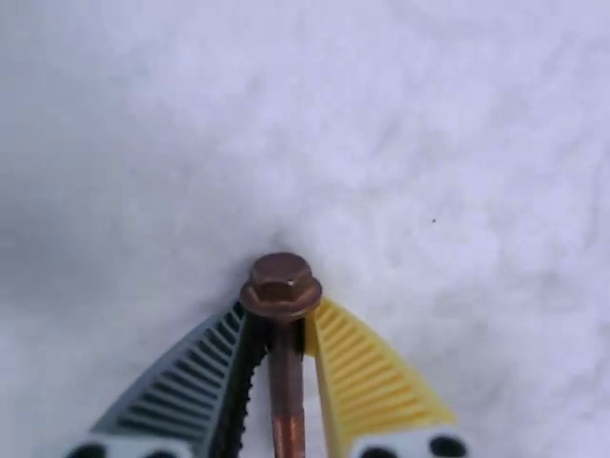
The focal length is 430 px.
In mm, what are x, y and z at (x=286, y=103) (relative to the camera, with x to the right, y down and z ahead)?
(-5, -32, 110)

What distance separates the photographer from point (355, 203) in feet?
0.386

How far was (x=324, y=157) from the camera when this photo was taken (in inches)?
4.49

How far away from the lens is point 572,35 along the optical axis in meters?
0.107

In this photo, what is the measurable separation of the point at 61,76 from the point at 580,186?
139mm

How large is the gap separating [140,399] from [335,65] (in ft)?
0.288

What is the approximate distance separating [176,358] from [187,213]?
0.129 ft

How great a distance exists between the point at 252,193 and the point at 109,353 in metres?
0.066

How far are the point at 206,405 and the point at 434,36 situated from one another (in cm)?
10.0

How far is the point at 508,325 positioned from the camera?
0.129 meters

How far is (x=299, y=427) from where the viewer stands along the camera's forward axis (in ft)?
0.412

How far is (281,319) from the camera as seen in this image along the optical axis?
110 millimetres

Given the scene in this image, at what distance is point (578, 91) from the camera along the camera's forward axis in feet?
0.363

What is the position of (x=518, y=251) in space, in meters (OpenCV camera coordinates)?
(0.060, 0.006, 0.123)

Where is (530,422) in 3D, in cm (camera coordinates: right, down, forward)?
(7.2, 6.2, 13.9)

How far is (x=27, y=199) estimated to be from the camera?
4.57 inches

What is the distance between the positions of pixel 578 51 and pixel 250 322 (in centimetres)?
10.8

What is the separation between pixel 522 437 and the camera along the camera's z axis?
0.141 meters
